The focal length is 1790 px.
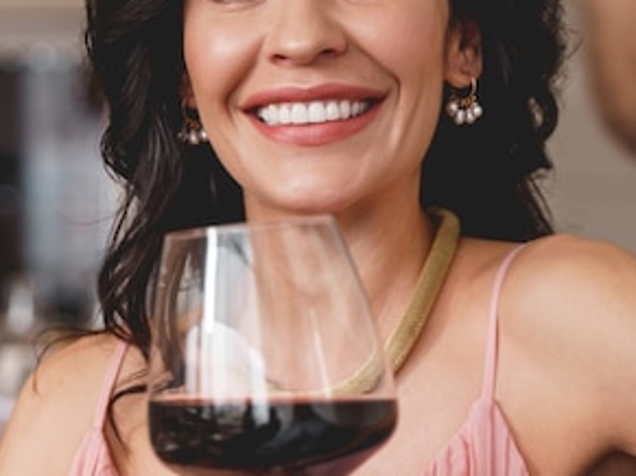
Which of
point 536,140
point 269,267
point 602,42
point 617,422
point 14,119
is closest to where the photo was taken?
point 602,42

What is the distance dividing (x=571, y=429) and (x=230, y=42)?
428 mm

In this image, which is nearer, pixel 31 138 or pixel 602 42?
pixel 602 42

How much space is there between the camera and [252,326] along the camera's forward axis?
1.03m

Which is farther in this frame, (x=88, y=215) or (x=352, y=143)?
(x=88, y=215)

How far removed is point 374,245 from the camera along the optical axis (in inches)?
61.1

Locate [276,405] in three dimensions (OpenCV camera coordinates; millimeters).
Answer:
(-23, 94, 1005)

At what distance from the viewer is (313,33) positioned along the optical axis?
4.81 feet

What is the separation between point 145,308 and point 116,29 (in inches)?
10.3

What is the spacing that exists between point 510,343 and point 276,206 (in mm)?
229

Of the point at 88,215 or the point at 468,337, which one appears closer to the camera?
the point at 468,337

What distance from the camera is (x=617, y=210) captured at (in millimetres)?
6553

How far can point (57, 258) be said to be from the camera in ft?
25.4

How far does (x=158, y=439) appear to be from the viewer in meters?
1.05

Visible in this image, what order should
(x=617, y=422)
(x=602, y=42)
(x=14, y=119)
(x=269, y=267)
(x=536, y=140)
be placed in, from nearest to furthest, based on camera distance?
1. (x=602, y=42)
2. (x=269, y=267)
3. (x=617, y=422)
4. (x=536, y=140)
5. (x=14, y=119)

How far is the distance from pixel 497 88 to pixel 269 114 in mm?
292

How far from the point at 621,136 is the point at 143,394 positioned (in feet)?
3.13

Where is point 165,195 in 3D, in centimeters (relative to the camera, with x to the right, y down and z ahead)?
(-15, -4, 173)

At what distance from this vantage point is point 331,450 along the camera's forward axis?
102cm

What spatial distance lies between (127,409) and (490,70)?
1.51 ft

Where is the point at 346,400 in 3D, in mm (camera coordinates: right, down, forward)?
(16, 92, 1009)

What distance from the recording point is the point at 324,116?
4.84 feet

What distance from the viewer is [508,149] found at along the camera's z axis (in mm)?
1738
